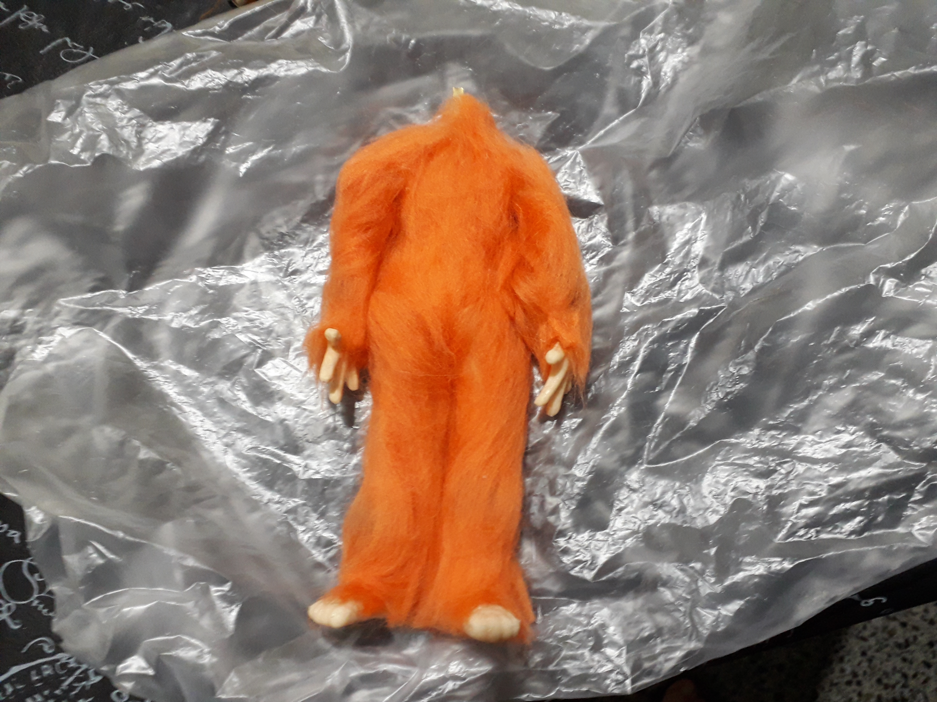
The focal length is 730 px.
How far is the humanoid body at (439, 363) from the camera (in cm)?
34.0
